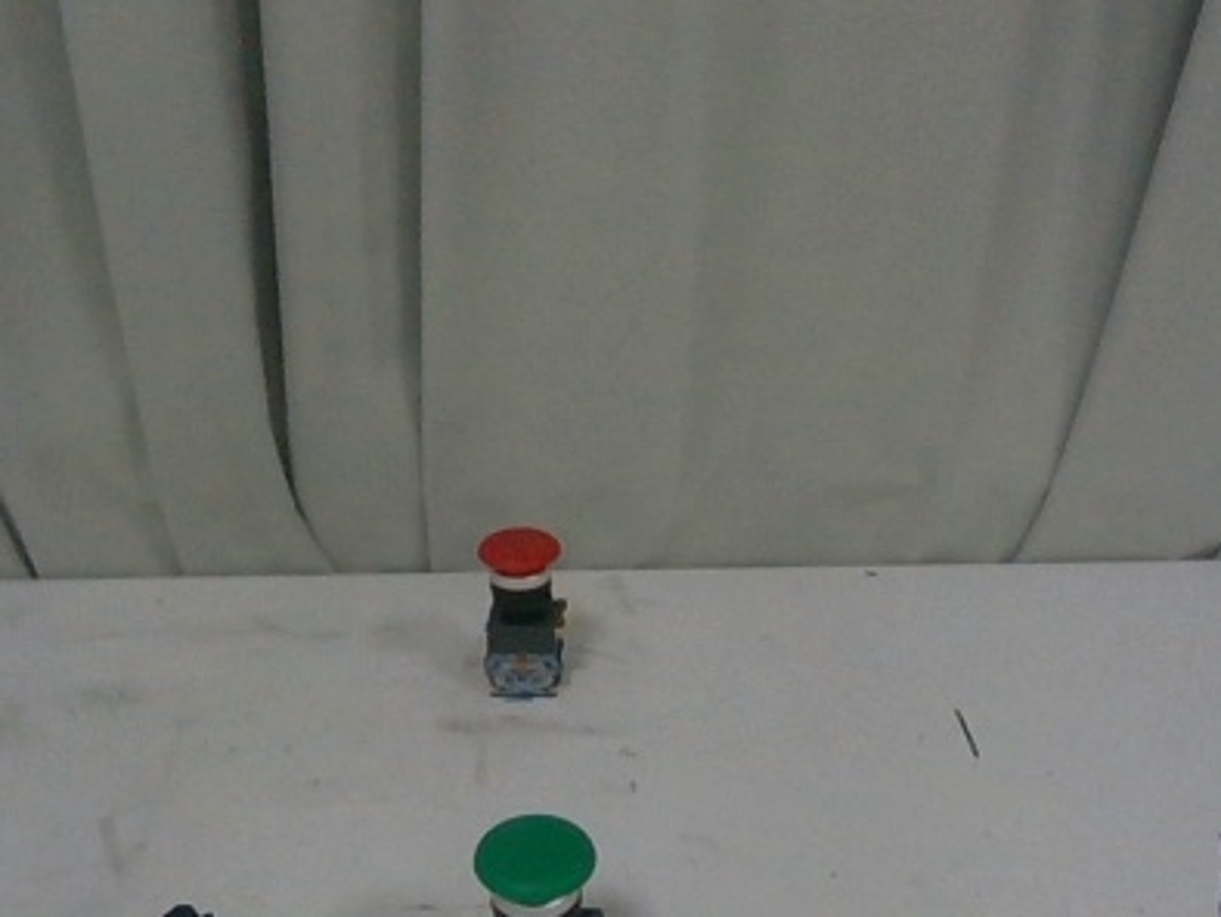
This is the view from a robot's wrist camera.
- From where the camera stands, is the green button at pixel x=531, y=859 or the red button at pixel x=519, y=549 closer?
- the green button
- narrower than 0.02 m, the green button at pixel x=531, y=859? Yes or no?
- no
